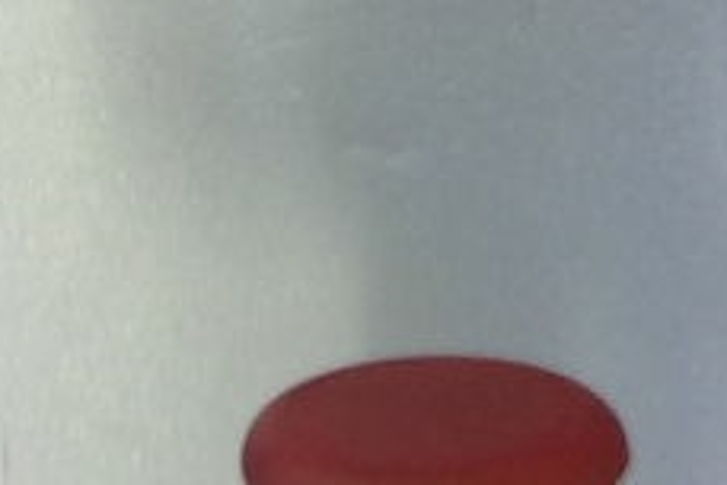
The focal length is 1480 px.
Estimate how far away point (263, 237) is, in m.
0.25
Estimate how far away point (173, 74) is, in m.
0.25
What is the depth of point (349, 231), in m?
0.25
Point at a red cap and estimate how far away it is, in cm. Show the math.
Location: (432, 461)
Opposite edges: (243, 465), (626, 465)
Span in the image = 626 - 243 = 383 px
Real span: about 3.9 cm
Distance = focal length * real span / span in the image = 1480 * 3.9 / 383 = 15.1 cm
